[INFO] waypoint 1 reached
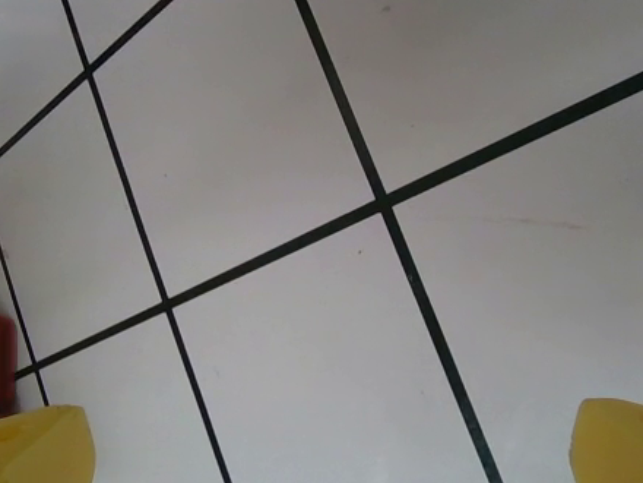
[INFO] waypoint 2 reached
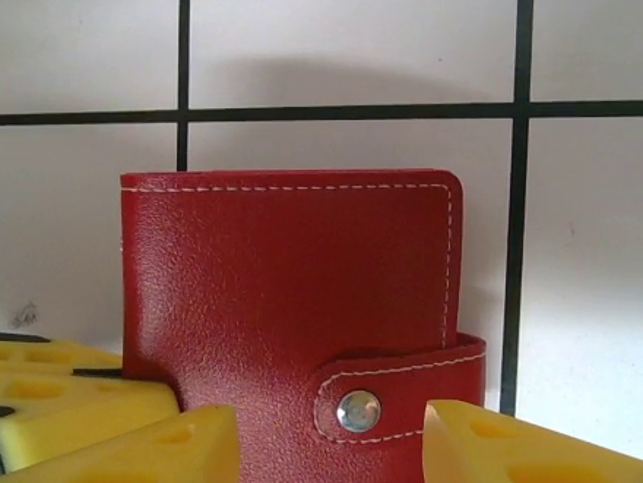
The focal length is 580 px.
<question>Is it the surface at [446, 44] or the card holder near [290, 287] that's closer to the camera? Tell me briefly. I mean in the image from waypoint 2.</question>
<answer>I'd say the card holder near [290, 287].</answer>
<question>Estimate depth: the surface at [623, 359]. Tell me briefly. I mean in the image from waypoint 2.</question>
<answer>Approximately 14.2 cm.</answer>
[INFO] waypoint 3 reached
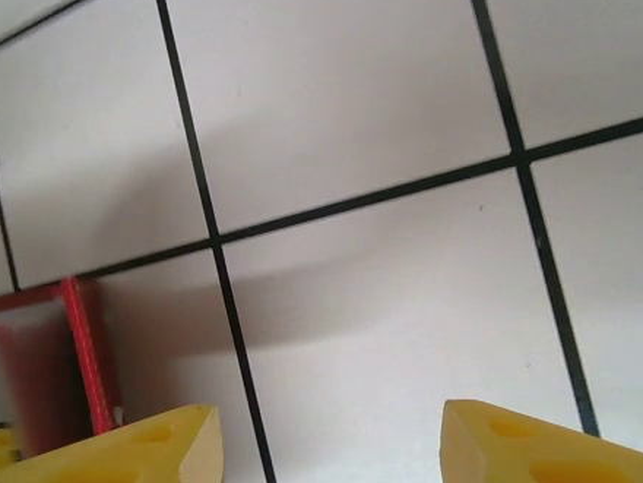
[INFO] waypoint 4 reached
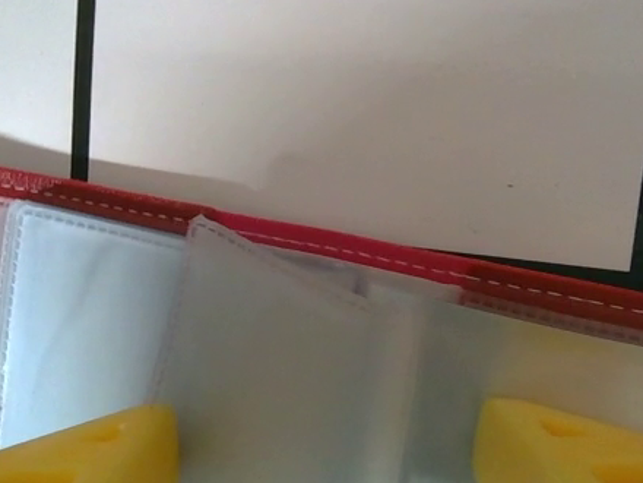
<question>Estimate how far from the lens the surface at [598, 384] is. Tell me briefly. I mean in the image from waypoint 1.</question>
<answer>About 14.2 cm from the camera.</answer>
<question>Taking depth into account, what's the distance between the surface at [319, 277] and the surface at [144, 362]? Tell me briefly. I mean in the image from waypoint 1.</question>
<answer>It comes to 9.3 cm.</answer>
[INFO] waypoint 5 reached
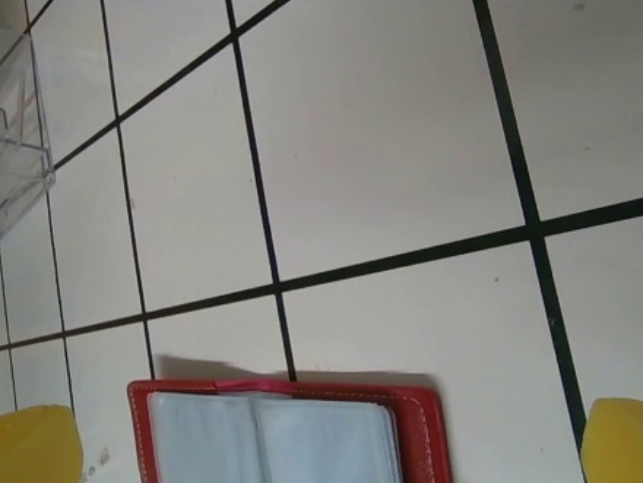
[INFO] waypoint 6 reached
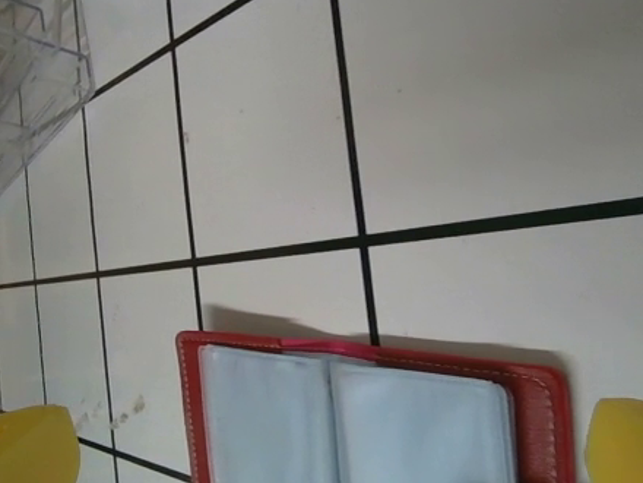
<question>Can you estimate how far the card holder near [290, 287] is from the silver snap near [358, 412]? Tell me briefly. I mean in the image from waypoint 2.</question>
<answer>About 3.1 cm apart.</answer>
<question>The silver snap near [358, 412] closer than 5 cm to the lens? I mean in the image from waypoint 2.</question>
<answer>no</answer>
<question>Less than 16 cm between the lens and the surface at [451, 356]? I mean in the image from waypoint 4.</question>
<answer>yes</answer>
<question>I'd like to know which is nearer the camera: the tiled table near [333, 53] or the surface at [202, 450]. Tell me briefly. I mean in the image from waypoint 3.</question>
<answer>The nearer one is the surface at [202, 450].</answer>
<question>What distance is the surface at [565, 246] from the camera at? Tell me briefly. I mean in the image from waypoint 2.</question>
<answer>Estimated at 14.5 cm.</answer>
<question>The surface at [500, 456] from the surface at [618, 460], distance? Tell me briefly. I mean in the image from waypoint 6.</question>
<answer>Straight line: 6.9 cm.</answer>
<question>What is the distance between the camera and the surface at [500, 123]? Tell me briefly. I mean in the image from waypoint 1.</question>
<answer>Estimated at 14.7 cm.</answer>
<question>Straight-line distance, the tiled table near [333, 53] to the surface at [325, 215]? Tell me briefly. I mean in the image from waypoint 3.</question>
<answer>About 4.9 cm apart.</answer>
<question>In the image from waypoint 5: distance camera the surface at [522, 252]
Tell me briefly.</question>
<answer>Maybe 14.8 cm.</answer>
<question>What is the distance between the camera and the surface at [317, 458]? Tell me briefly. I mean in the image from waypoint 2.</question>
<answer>Close to 12.8 cm.</answer>
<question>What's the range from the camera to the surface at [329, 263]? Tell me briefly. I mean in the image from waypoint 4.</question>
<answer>I'd say 9.8 cm.</answer>
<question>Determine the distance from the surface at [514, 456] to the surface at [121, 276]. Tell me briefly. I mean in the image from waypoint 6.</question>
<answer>My estimate is 22.5 cm.</answer>
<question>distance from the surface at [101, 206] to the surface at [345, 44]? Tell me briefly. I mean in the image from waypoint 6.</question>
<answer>~19.1 cm</answer>
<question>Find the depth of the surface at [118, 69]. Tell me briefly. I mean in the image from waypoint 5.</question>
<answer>28.8 cm or so.</answer>
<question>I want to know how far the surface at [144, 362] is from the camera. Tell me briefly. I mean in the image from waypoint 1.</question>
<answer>23.0 cm or so.</answer>
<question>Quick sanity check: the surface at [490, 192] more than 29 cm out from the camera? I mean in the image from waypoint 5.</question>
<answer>no</answer>
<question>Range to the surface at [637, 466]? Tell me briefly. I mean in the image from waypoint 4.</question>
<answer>Depth: 7.0 cm.</answer>
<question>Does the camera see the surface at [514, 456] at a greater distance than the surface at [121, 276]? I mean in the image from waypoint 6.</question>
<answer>no</answer>
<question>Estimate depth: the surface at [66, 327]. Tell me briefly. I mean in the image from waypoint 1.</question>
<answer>25.5 cm or so.</answer>
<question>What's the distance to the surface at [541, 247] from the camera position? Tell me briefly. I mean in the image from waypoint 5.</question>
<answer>Somewhere near 14.4 cm.</answer>
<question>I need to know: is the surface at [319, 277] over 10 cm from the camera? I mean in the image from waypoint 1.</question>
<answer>yes</answer>
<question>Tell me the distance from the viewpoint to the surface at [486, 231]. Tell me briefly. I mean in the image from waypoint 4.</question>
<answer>I'd estimate 9.3 cm.</answer>
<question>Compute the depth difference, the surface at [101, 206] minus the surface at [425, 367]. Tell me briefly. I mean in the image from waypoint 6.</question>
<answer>About 14.9 cm further away.</answer>
